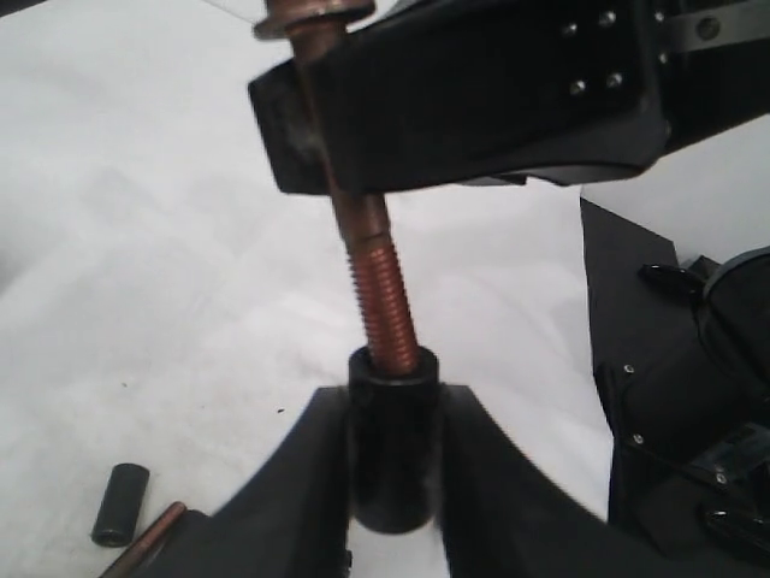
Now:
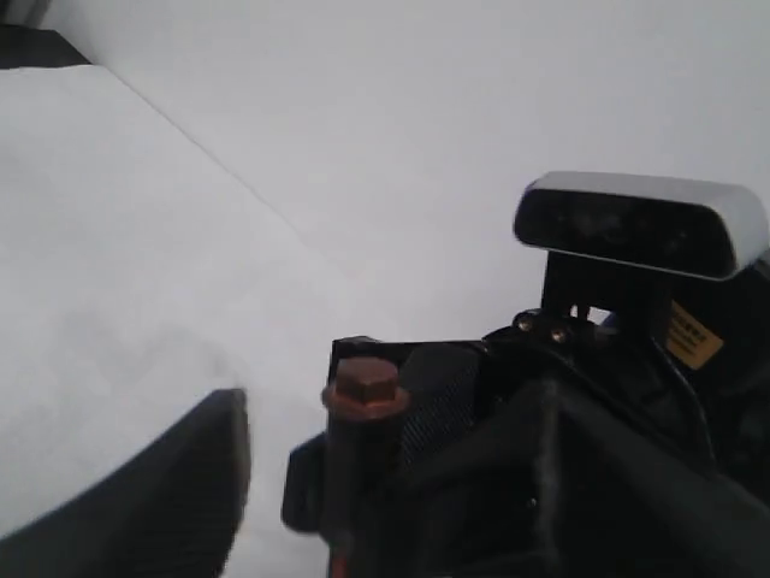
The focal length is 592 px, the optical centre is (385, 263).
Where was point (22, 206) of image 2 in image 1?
[102, 121]
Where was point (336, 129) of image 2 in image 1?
out of view
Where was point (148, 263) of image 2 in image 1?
[228, 145]
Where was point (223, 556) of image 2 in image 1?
on the gripper
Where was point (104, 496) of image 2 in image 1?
on the gripper
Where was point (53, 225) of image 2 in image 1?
[134, 131]
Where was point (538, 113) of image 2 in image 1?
out of view
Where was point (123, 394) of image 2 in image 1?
[243, 261]
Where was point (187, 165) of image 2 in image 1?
[234, 44]
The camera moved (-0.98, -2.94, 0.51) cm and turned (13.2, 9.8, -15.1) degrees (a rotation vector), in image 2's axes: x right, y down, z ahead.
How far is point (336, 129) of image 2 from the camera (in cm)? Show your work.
Match in image 1: out of view, so can't triangulate
Depth ~ 63.7 cm
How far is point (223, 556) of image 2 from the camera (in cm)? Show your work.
Match in image 1: it moves with the camera, so can't triangulate
Depth ~ 10.4 cm
